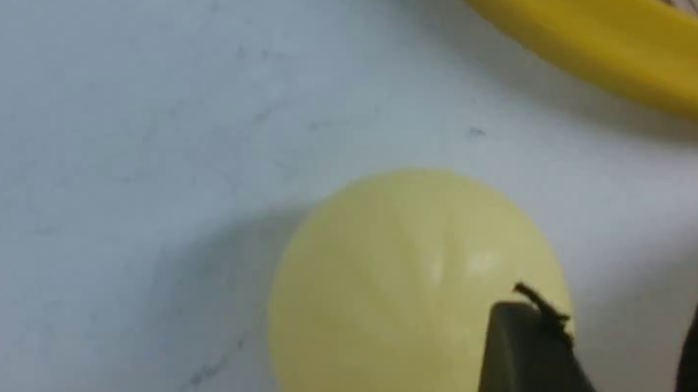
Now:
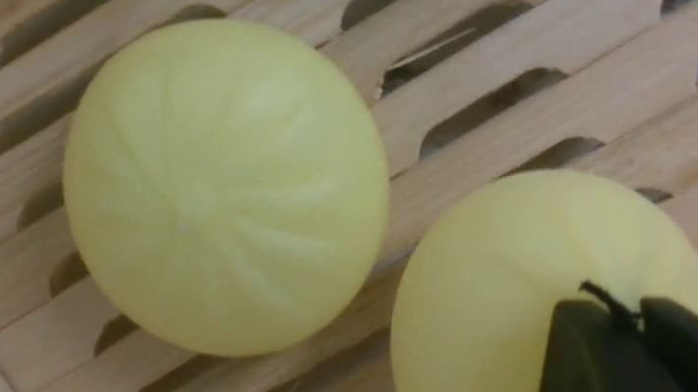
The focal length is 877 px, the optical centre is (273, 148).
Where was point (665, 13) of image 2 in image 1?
out of view
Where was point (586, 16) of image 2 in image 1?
out of view
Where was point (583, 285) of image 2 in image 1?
on the gripper
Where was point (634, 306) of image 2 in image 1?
on the gripper
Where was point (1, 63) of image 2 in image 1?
out of view
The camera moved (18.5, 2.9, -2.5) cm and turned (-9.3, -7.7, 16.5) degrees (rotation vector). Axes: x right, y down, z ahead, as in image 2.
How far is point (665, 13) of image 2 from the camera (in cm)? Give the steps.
In image 1: out of view, so can't triangulate
Estimated depth ≈ 15.6 cm
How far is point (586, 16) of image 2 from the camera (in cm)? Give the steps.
In image 1: out of view, so can't triangulate
Estimated depth ≈ 15.6 cm
